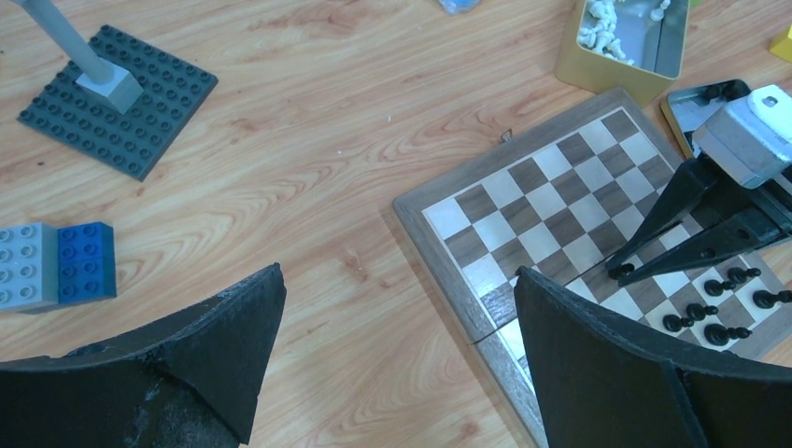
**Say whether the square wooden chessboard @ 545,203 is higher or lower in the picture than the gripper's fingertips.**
higher

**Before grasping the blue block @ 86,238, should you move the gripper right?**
no

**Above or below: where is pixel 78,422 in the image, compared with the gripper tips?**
below

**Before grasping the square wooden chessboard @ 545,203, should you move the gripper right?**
yes

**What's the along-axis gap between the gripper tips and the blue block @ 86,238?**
about 121 mm

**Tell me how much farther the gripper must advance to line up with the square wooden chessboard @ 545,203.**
about 178 mm

